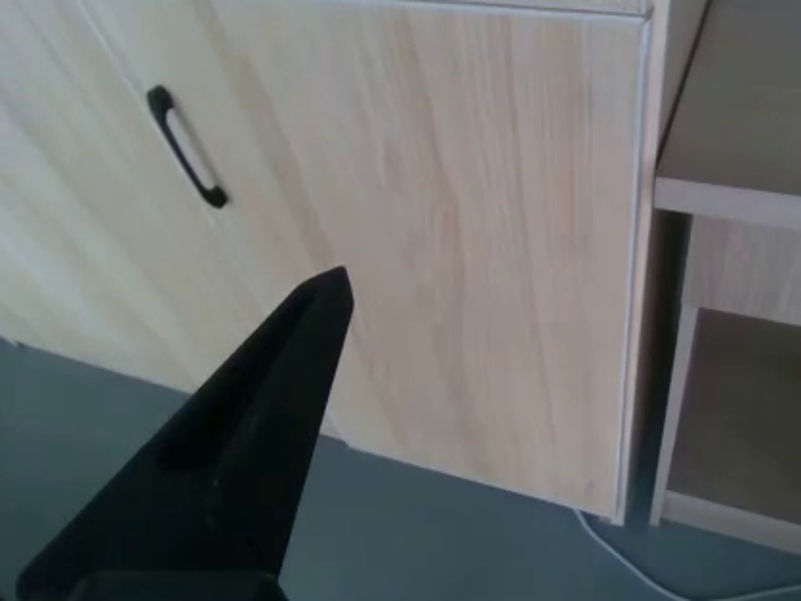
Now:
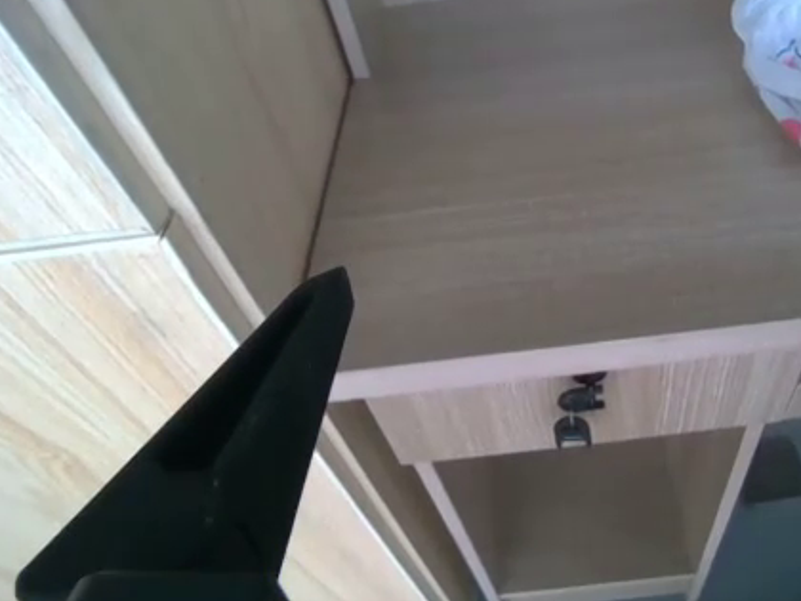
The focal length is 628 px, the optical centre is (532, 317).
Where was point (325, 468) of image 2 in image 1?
[628, 274]
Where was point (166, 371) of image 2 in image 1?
[570, 145]
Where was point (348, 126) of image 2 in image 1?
[715, 13]
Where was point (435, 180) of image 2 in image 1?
[793, 68]
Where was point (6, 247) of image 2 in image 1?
[536, 3]
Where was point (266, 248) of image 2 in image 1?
[673, 71]
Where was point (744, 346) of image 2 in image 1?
out of view
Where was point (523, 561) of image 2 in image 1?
[696, 469]
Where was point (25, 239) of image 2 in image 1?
[554, 0]
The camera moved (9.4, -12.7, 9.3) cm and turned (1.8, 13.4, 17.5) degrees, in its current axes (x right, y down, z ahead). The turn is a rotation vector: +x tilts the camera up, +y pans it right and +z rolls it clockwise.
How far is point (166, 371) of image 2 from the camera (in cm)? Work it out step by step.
Match in image 1: (570, 145)
Lens distortion: small
Corrected for the turn = (570, 145) rotated by (-1.8, -13.4, -17.5) degrees = (373, 181)
Parallax in x = 373 - 166 = 207 px
Pixels from centre = 373 - 532 = -159 px
Depth = (focal length · move right - pixels from centre · move ahead) / parallax = (628 · 9.4 - (-159) · 9.3) / 207 = (5903.2 - (-1478.7)) / 207 = 7381.9 / 207 = 35.7 cm
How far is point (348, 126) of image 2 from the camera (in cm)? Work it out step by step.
Match in image 1: (715, 13)
Lens distortion: small
Corrected for the turn = (715, 13) rotated by (-1.8, -13.4, -17.5) degrees = (472, 26)
Parallax in x = 472 - 348 = 124 px
Pixels from centre = 472 - 532 = -60 px
Depth = (focal length · move right - pixels from centre · move ahead) / parallax = (628 · 9.4 - (-60) · 9.3) / 124 = (5903.2 - (-558)) / 124 = 6461.2 / 124 = 52.1 cm
